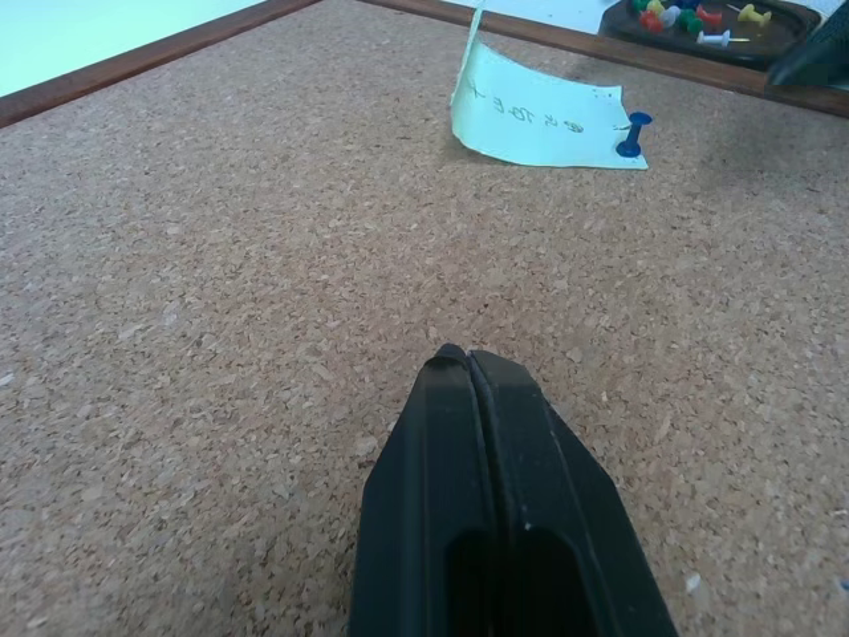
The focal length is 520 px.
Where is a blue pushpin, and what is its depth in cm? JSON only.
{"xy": [633, 133], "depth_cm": 16.5}
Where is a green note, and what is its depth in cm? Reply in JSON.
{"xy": [537, 112], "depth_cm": 18.2}
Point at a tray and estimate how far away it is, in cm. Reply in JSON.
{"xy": [703, 20], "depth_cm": 24.6}
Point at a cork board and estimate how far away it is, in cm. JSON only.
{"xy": [200, 333], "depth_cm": 11.7}
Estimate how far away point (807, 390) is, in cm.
10.8
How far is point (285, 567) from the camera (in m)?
0.084
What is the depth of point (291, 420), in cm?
10.2
